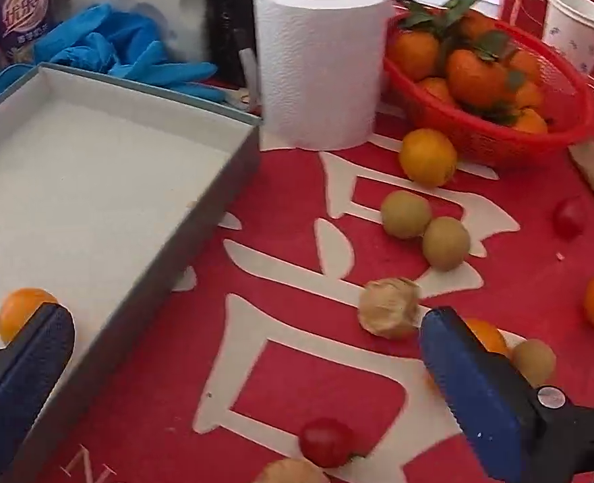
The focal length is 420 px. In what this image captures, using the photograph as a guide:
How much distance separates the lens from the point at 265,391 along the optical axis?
0.579 feet

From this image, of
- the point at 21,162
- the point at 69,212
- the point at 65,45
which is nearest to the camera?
the point at 69,212

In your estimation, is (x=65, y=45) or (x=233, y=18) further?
(x=65, y=45)

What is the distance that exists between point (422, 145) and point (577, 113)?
0.137m

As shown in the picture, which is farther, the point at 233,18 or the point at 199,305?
the point at 233,18

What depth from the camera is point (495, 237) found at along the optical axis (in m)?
0.226

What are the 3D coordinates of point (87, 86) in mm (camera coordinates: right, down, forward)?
(-154, -113, 264)

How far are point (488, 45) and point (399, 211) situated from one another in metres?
0.134

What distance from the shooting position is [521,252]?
0.220m

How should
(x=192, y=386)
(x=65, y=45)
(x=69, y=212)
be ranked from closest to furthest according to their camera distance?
1. (x=192, y=386)
2. (x=69, y=212)
3. (x=65, y=45)

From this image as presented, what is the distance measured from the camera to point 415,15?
9.37 inches

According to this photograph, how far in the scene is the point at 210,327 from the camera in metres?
0.193

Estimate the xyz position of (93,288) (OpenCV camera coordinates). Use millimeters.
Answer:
(-105, 27, 199)

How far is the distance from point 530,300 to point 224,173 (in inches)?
7.08

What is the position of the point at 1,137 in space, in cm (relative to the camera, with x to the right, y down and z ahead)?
(-22.9, -7.5, 25.7)

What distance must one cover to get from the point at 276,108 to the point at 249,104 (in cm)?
2.7

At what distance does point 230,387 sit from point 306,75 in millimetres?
168

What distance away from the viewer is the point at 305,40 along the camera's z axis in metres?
0.202

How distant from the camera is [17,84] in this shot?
25.4 centimetres

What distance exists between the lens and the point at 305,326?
0.195m

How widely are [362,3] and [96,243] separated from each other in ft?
0.646

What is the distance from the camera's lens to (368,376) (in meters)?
0.181

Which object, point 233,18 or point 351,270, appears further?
point 233,18
